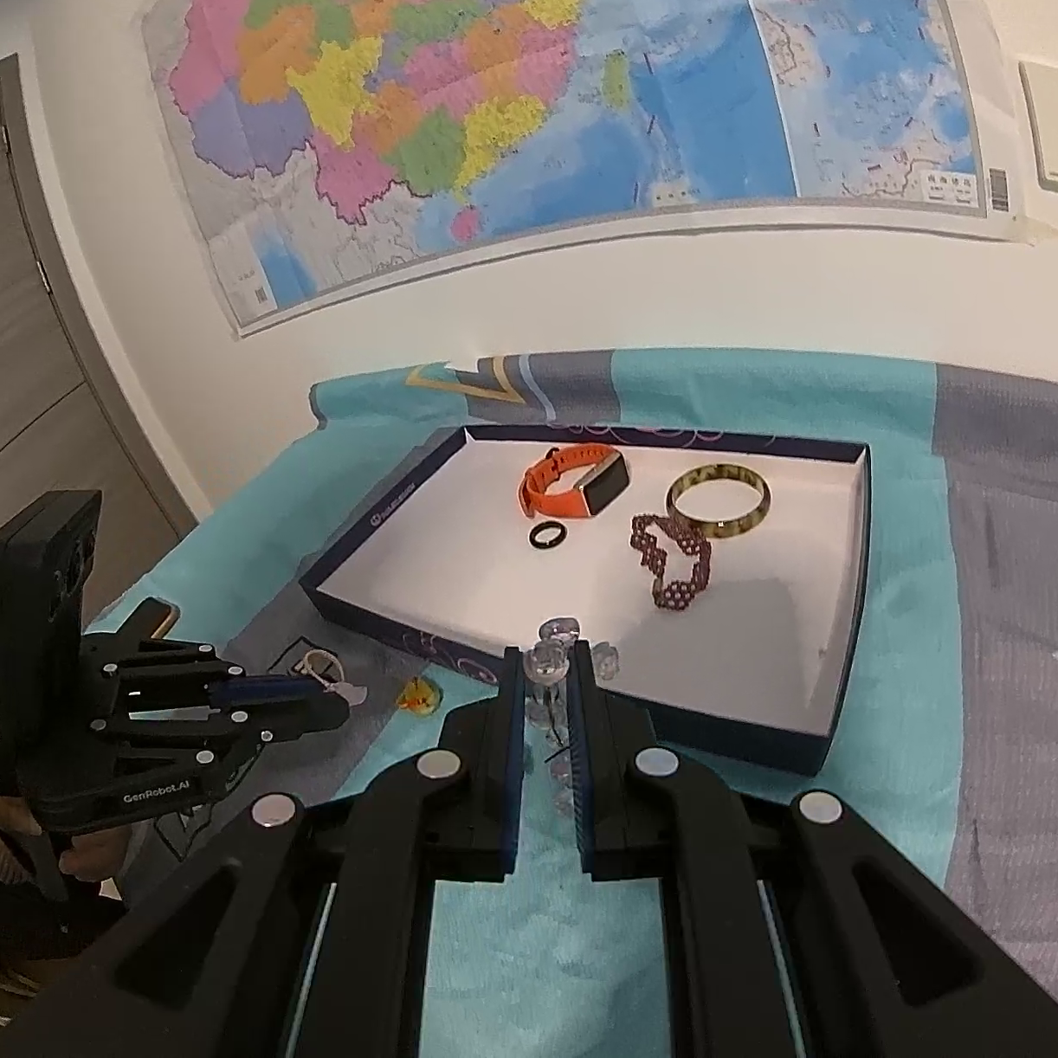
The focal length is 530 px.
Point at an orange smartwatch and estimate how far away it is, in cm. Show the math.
Location: (593, 493)
Edges: (520, 485), (628, 477)
Apparent size = sqrt((628 - 520)^2 + (485 - 477)^2) = 108 px
True size ≈ 6.9 cm
Depth = focal length * true size / apparent size = 530 * 6.9 / 108 = 33.9 cm
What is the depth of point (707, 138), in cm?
27.2
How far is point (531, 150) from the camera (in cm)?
33.4
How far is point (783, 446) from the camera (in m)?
0.286
